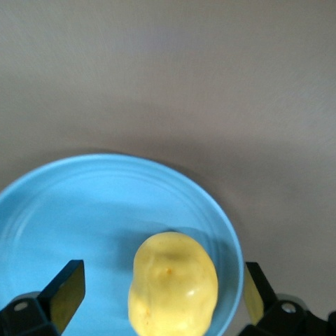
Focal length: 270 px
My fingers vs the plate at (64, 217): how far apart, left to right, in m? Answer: left: 0.077 meters
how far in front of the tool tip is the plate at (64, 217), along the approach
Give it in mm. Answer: around 39 millimeters
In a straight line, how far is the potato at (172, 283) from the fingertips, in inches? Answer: around 0.5 inches
